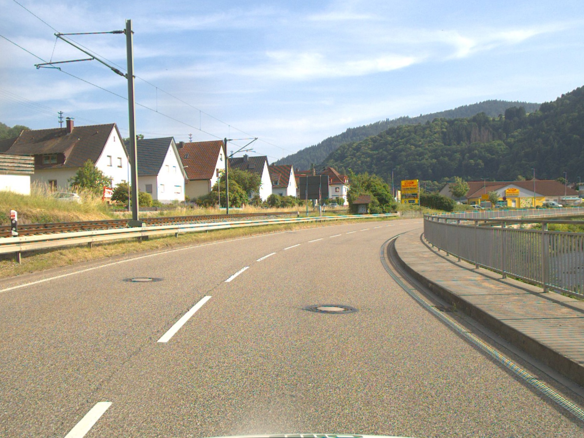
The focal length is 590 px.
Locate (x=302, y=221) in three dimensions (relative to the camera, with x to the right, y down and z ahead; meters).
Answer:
(0.89, 0.18, 49.78)

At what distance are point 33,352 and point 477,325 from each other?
5673 mm

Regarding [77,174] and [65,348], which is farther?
[77,174]

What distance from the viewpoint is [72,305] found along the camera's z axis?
910 centimetres

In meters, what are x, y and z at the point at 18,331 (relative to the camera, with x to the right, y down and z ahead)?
(-3.29, 1.29, 7.06)

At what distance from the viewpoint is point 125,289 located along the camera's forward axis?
36.5ft

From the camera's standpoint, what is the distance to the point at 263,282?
12727 mm

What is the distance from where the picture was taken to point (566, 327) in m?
7.18

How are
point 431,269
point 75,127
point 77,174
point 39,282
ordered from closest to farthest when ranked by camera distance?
point 39,282 → point 431,269 → point 77,174 → point 75,127

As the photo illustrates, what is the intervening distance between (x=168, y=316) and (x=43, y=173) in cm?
6617

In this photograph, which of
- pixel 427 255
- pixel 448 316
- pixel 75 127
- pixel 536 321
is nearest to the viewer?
pixel 536 321

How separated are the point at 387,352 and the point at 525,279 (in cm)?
611

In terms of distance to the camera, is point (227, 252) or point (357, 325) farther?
point (227, 252)

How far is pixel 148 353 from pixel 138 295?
165 inches

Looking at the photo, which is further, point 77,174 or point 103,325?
point 77,174

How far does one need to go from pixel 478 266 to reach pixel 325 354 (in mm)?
9302

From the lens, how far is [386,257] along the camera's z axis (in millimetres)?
21211

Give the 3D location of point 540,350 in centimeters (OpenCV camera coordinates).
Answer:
(278, 141, 664)

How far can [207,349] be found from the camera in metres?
6.41

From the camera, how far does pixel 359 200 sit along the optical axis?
71.9 m

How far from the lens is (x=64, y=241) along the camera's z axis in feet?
50.9

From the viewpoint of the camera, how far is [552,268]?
10000 millimetres

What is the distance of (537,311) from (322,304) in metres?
3.39
